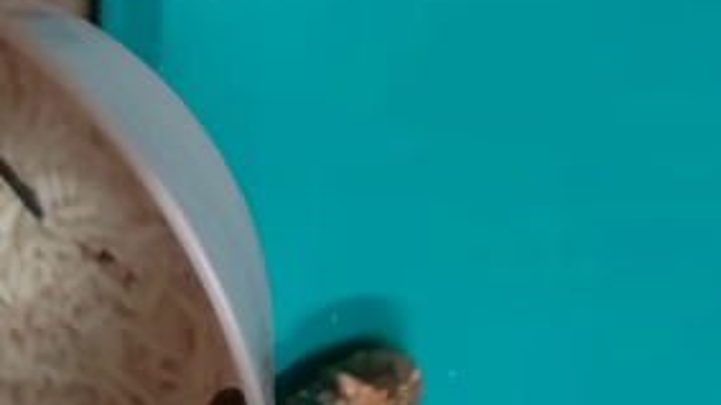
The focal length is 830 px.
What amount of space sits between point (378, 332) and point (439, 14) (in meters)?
0.099

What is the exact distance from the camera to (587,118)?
0.866 ft

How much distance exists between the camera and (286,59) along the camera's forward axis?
0.223 m

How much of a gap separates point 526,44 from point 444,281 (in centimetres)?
7.6

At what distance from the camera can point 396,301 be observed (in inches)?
10.29

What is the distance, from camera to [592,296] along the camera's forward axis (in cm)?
28.8

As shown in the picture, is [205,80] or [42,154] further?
[205,80]

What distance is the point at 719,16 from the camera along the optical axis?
26.9 centimetres

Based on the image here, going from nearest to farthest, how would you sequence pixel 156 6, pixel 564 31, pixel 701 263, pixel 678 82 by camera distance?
pixel 156 6, pixel 564 31, pixel 678 82, pixel 701 263

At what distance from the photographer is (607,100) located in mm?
265

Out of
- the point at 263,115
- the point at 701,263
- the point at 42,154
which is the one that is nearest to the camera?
the point at 42,154

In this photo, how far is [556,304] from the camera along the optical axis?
11.18 inches

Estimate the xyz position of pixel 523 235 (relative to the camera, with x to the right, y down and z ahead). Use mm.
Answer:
(50, 10, 270)

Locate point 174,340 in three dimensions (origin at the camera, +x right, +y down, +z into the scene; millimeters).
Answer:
(-26, 19, 114)

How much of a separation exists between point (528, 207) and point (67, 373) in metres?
0.179

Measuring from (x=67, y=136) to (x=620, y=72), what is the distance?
0.651 ft

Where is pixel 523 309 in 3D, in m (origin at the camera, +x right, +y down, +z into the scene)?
(0.052, 0.034, 0.280)

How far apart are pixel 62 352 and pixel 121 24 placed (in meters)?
0.105

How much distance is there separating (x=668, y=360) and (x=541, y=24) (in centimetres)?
13.6

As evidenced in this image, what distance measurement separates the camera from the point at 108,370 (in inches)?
4.56

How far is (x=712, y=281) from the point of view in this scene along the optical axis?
1.001ft

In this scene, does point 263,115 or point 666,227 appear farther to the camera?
point 666,227

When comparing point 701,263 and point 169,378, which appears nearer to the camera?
point 169,378
